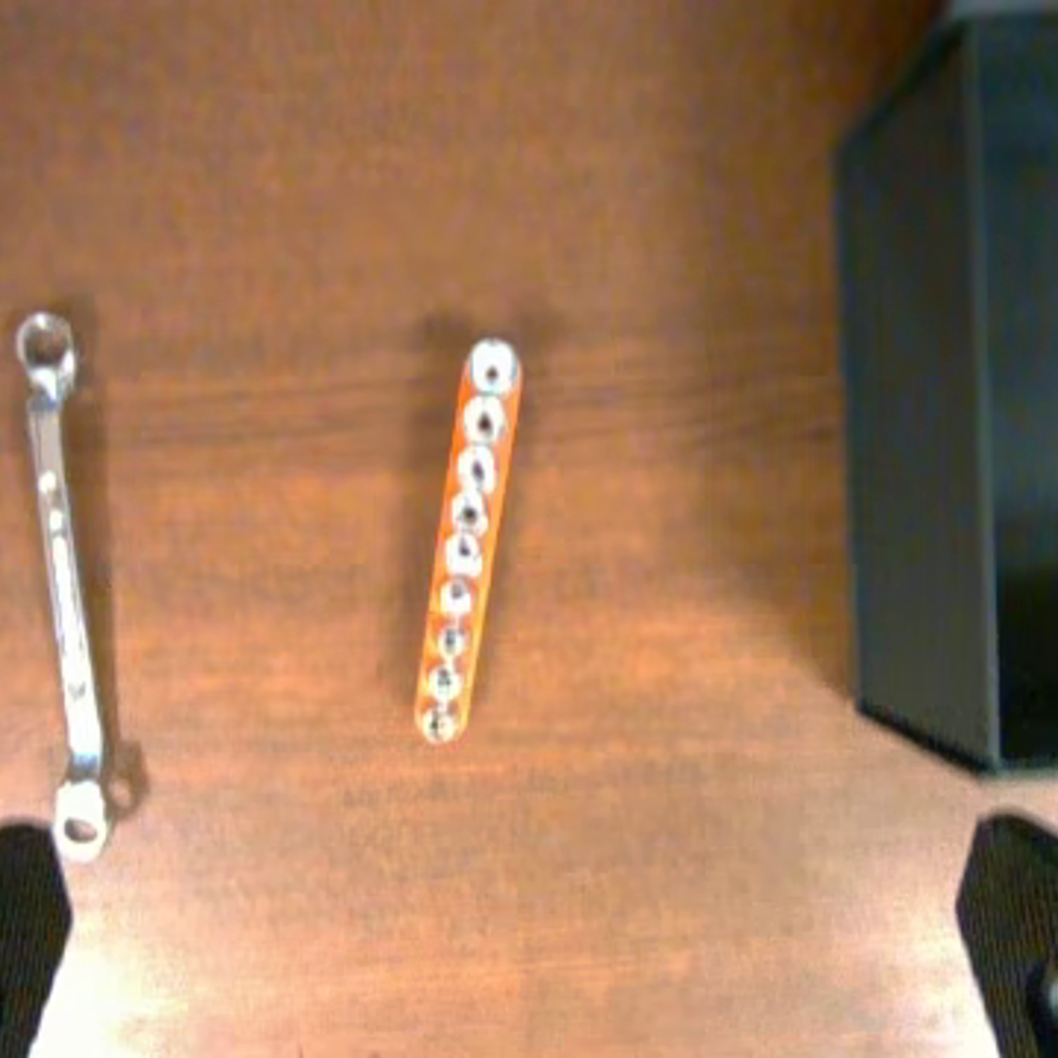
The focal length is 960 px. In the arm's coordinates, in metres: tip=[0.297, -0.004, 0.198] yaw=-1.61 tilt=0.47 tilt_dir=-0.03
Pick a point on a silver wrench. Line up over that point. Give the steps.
Silver wrench: pixel (42, 339)
Where the gripper would land: (518, 648)
Offset right in the image ≈ -0.151 m
Offset up in the image ≈ 0.095 m
Image right, in the arm's axes = (cos(yaw), sin(yaw)) = (cos(-1.61), sin(-1.61)) = (-0.039, -0.999)
Image up, in the arm's axes = (-sin(yaw), cos(yaw)) = (0.999, -0.039)
Move = offset right × image right + offset up × image up = -0.151 × (-0.039, -0.999) + 0.095 × (0.999, -0.039) = (0.101, 0.147) m
New position = tip + move = (0.297, -0.004) + (0.101, 0.147) = (0.398, 0.143) m
Distance to move = √(0.101² + 0.147²) = 0.178 m
Already lined up (within 0.02 m)? 0.178 ≥ 0.02, so no
